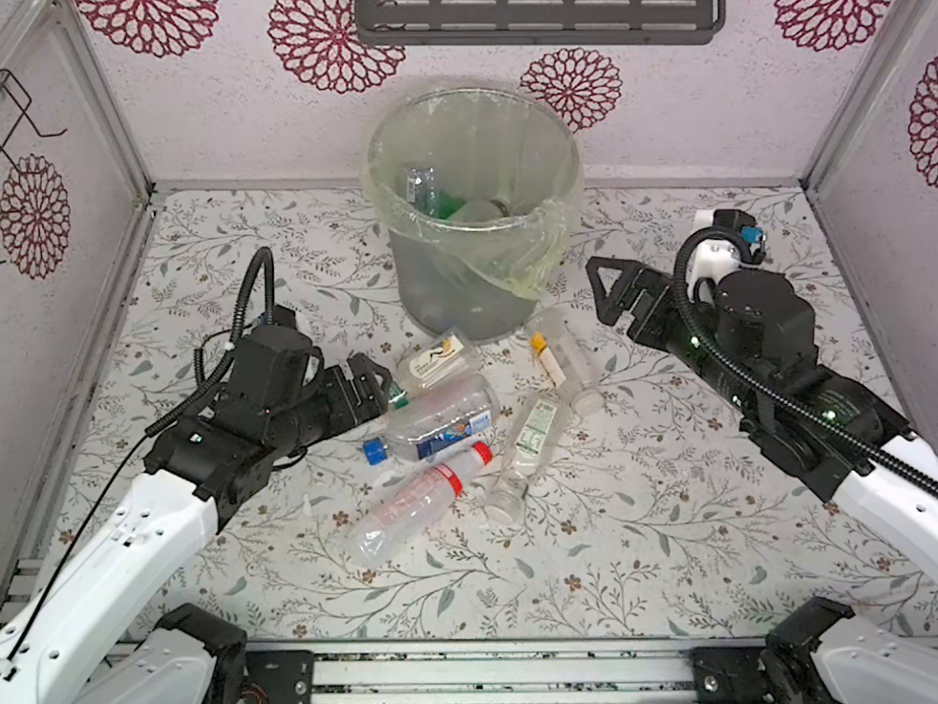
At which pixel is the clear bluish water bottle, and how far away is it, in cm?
(421, 182), 93.7 cm
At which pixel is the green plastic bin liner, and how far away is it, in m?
(489, 181), 1.054 m
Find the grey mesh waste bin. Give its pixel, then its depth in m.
(474, 186), 1.056 m
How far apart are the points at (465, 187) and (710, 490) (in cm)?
52.9
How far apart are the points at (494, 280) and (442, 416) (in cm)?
21.8
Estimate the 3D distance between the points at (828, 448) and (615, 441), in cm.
44.9
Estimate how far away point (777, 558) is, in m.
0.84
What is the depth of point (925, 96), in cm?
101.4
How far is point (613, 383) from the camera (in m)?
0.99
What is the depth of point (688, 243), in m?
0.59
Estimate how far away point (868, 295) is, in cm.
114.6
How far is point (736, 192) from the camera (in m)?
1.24
